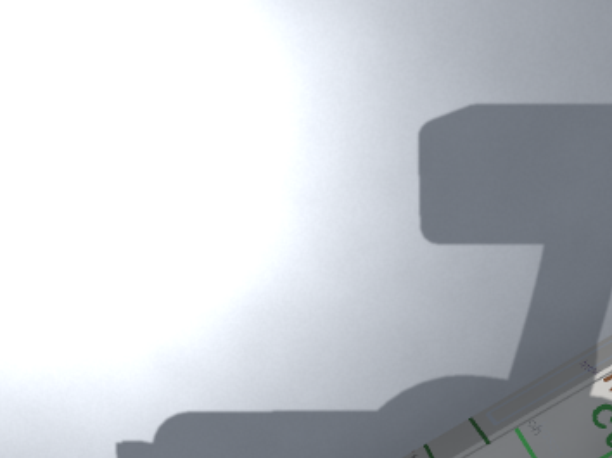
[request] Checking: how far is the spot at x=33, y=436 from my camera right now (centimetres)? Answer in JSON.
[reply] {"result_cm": 16.0}
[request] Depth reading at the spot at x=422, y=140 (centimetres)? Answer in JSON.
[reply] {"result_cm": 15.7}
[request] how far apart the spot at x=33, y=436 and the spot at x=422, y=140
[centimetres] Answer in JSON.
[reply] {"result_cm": 11.2}
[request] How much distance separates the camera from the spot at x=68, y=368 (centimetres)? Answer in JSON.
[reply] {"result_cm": 15.9}
